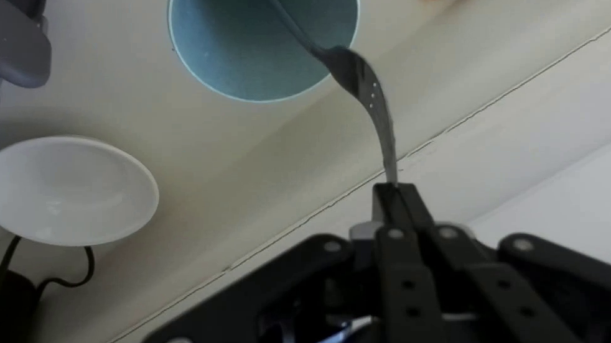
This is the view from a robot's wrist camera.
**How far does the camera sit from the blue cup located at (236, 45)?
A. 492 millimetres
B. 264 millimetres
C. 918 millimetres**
B.

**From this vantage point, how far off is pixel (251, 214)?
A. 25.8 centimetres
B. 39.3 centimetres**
B.

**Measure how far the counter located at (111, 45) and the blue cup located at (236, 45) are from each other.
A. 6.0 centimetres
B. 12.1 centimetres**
B.

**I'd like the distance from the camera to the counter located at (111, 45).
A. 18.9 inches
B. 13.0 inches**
B.

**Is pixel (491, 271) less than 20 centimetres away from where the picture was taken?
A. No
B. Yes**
B.

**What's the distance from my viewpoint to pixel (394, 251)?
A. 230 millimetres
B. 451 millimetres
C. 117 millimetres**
C.

